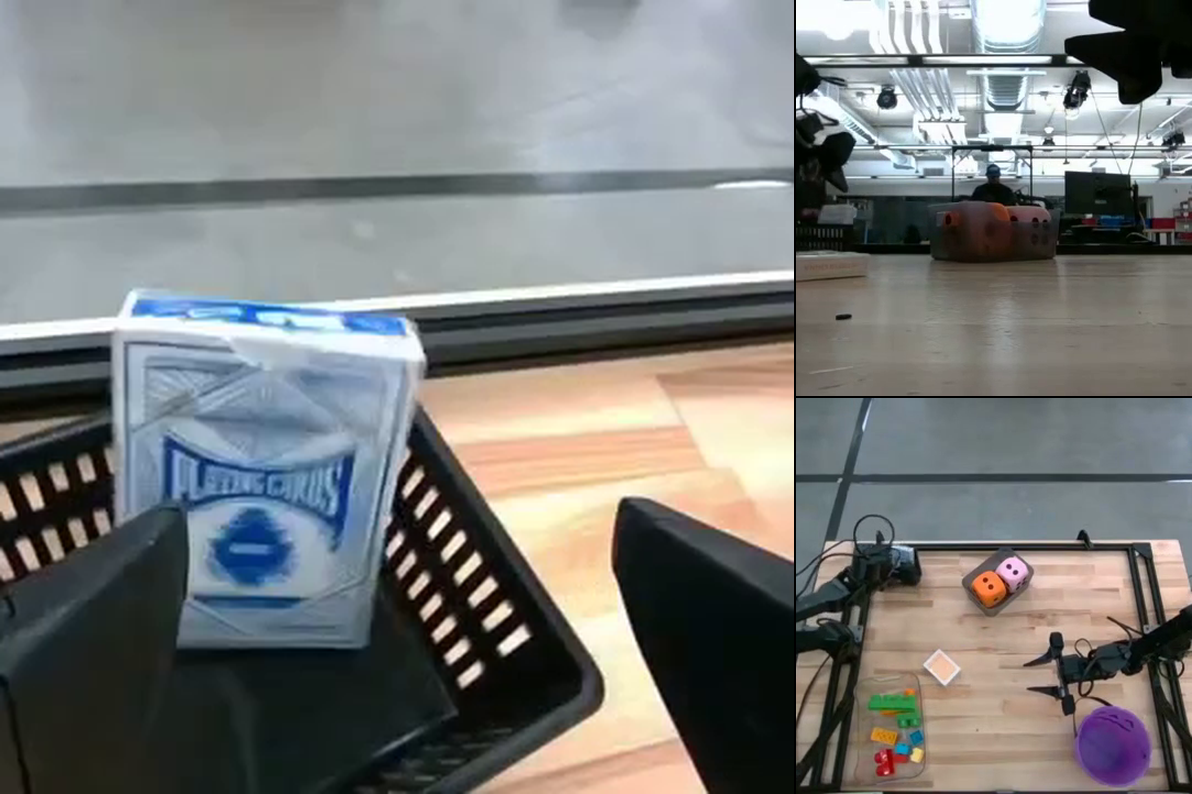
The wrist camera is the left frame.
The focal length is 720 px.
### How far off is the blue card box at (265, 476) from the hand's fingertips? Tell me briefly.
67 millimetres in a straight line.

